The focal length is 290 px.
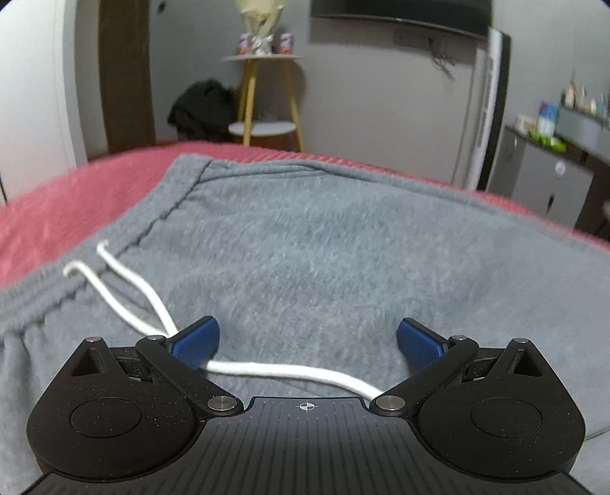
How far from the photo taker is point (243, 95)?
60.46 inches

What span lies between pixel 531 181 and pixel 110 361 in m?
1.47

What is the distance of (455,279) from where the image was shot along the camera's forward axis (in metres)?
0.21

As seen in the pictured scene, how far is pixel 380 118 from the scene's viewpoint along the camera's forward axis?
157.4cm

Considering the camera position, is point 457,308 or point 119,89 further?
point 119,89

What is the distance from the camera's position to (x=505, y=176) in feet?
3.73

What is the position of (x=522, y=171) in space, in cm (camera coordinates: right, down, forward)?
(98.0, -38.4, 98.2)

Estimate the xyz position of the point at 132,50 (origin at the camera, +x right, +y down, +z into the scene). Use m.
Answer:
(-1.489, -1.771, 1.638)

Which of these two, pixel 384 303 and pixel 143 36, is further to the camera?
pixel 143 36

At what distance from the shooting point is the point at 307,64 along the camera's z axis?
1.51 meters

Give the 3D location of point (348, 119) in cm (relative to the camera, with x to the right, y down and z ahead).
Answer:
(26.6, -86.1, 164.7)

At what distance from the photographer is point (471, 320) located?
17.7 cm

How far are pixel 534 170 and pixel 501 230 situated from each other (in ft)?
3.66

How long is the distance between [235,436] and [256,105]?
6.619ft

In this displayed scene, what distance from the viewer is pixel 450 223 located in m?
0.28

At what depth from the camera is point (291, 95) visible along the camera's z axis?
1.56 metres

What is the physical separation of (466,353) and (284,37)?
1635mm

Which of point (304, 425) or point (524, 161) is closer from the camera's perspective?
point (304, 425)

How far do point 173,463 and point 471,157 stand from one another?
5.859ft

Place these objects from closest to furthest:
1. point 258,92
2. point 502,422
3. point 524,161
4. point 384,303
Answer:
point 502,422 → point 384,303 → point 524,161 → point 258,92

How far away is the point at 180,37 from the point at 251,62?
988mm

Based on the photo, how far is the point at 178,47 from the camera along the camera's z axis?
164.3 cm

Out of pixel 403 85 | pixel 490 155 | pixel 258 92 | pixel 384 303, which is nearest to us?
pixel 384 303
